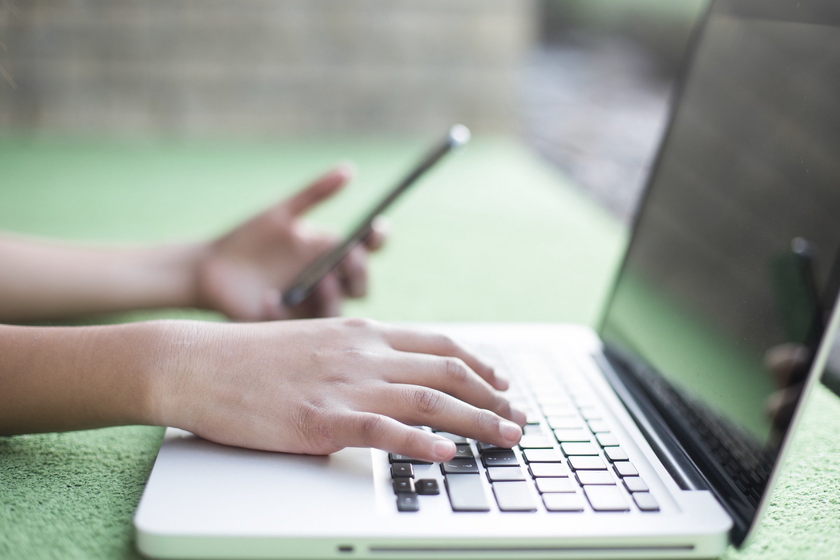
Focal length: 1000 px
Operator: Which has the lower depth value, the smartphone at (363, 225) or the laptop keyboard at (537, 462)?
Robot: The laptop keyboard.
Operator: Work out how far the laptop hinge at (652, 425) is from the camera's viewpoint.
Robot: 44.9 cm.
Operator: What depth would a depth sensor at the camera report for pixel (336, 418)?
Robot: 40.8 cm.
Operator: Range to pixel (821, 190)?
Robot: 39.9 cm.
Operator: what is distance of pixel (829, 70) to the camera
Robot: 41.7 cm.
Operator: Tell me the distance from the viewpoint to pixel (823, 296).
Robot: 37.9 cm.
